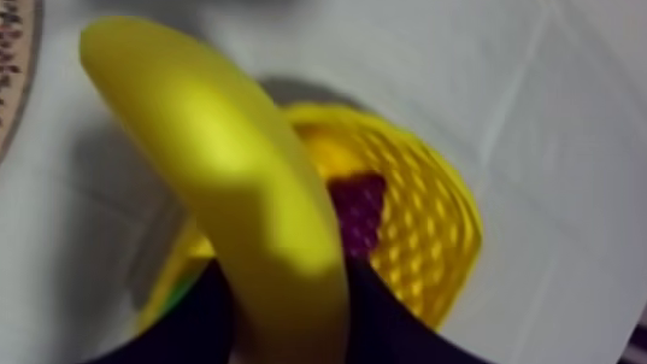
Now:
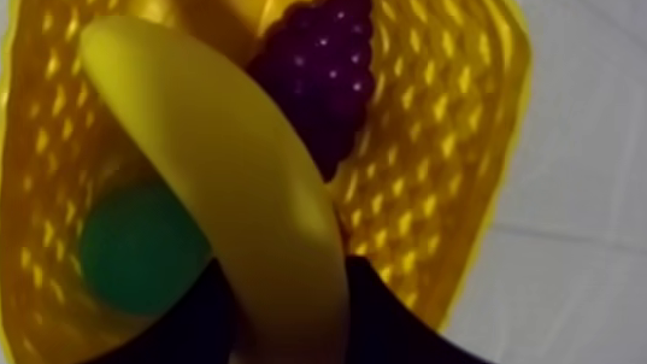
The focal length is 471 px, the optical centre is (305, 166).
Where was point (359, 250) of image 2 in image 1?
hidden
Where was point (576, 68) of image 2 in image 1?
[508, 242]
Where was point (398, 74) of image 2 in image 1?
[390, 237]
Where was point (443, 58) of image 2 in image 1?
[424, 235]
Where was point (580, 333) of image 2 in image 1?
out of view
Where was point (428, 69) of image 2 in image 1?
[412, 239]
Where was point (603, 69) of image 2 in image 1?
[528, 244]
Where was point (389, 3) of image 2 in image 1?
[396, 190]
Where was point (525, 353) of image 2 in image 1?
out of view
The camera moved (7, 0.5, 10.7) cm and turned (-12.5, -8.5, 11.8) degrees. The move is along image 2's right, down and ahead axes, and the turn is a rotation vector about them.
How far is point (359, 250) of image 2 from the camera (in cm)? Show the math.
Match in image 1: hidden, so can't triangulate
Estimated depth ≈ 24.5 cm
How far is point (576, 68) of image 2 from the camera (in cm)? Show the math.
Match in image 1: (508, 242)
Lens distortion: too large to triangulate
Estimated depth ≈ 28.5 cm
